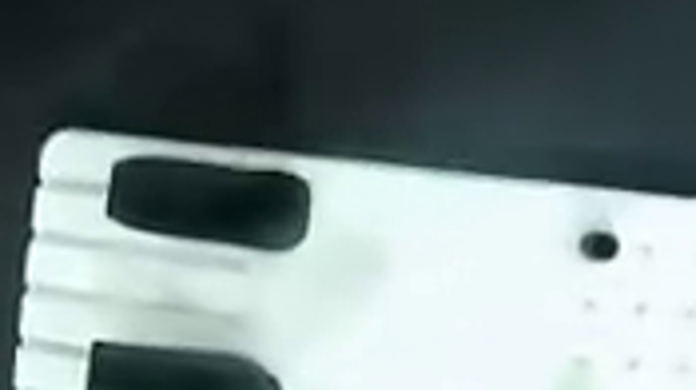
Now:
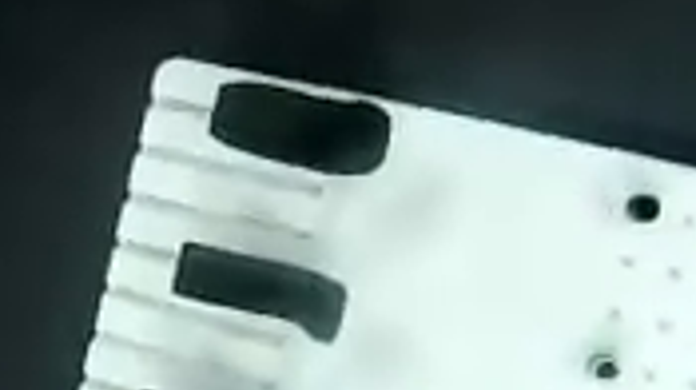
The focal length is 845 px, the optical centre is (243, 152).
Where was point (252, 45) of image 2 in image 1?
[147, 108]
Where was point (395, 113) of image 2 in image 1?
[315, 177]
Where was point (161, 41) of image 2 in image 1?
[46, 112]
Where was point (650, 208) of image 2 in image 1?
[607, 245]
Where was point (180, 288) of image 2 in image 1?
[96, 389]
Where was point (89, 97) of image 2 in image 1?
out of view
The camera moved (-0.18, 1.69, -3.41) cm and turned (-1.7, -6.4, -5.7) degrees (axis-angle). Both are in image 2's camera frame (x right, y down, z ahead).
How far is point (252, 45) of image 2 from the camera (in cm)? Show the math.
Match in image 1: (147, 108)
Lens distortion: small
Corrected for the turn = (147, 108) rotated by (1.7, 6.4, 5.7) degrees = (248, 79)
Shift in y = 79 - 45 = 34 px
Pixels from centre = 79 - 152 = -73 px
Depth = (focal length × move down - pixels from centre × move ahead) / shift = (845 × 1.69 - (-73) × (-3.41)) / 34 = (1428.05 - 248.93) / 34 = 1179.12 / 34 = 34.7 cm
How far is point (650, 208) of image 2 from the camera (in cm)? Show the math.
Match in image 1: (607, 245)
Lens distortion: too large to triangulate
Depth ≈ 28.4 cm
